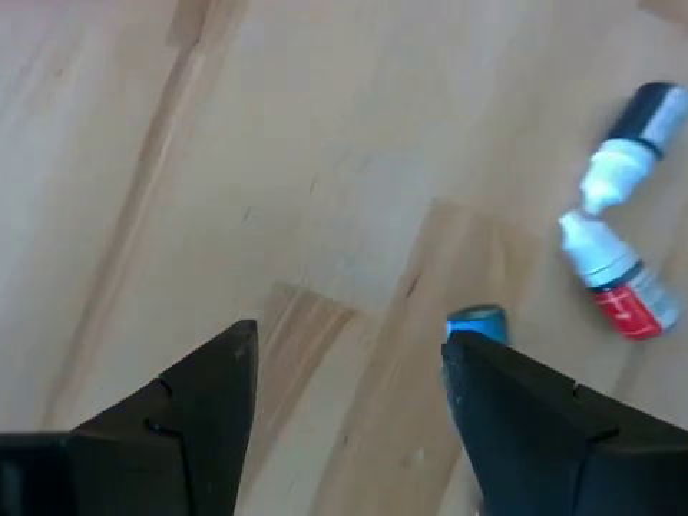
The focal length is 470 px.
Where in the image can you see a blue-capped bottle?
(476, 323)

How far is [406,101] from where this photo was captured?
6.82 inches

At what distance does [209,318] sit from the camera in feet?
0.53

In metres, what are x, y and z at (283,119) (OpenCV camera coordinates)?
(-0.022, -0.050, 0.168)

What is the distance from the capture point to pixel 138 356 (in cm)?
16.0

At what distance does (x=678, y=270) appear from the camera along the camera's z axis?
0.596 feet

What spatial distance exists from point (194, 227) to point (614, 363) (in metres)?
0.16

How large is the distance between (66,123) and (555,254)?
0.606 ft

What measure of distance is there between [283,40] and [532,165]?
0.338 ft

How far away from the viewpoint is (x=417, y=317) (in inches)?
6.71

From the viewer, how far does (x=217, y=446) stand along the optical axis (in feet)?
0.23

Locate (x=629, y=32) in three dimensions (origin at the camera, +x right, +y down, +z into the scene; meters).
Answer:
(0.109, -0.086, 0.184)

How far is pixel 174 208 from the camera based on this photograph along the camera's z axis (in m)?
0.16

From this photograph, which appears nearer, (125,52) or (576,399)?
(576,399)

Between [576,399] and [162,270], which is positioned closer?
[576,399]

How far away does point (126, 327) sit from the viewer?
0.16 metres
